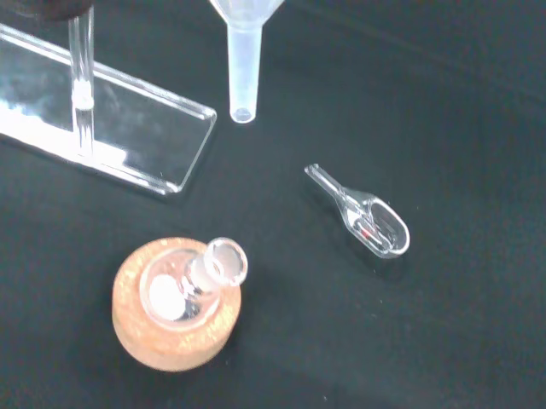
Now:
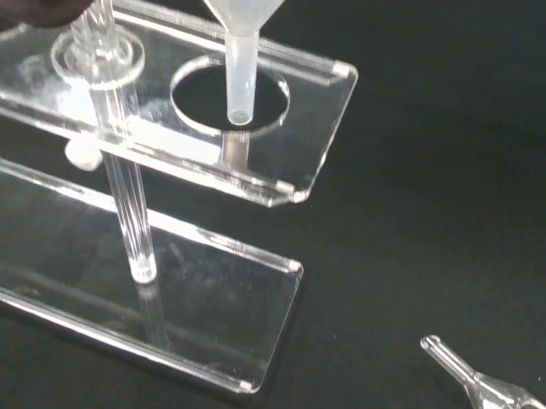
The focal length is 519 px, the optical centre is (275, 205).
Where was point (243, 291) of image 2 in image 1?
[167, 126]
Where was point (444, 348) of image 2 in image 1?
[320, 171]
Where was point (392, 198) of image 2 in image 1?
[290, 75]
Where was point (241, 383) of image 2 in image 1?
[167, 183]
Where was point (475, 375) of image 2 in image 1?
[341, 189]
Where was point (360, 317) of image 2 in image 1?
[260, 151]
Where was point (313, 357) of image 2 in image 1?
[223, 174]
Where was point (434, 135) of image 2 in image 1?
[325, 35]
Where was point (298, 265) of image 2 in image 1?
[212, 112]
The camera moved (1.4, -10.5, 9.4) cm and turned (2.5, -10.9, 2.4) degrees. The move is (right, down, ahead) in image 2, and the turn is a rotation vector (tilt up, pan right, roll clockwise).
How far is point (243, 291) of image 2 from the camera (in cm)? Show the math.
Match in image 1: (167, 126)
Lens distortion: small
Corrected for the turn = (167, 126) rotated by (-2.5, 10.9, -2.4) degrees = (265, 153)
Parallax in y = 153 - 291 = -138 px
Pixels from centre = 153 - 205 = -52 px
Depth = (focal length * move down - pixels from centre * move ahead) / parallax = (519 * (-10.5) - (-52) * 9.4) / (-138) = (-5449.5 - (-488.8)) / (-138) = -4960.7 / (-138) = 35.9 cm
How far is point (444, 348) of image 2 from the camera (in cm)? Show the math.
Match in image 1: (320, 171)
Lens distortion: small
Corrected for the turn = (320, 171) rotated by (-2.5, 10.9, -2.4) degrees = (421, 189)
Parallax in y = 189 - 348 = -159 px
Pixels from centre = 189 - 205 = -16 px
Depth = (focal length * move down - pixels from centre * move ahead) / parallax = (519 * (-10.5) - (-16) * 9.4) / (-159) = (-5449.5 - (-150.4)) / (-159) = -5299.1 / (-159) = 33.3 cm
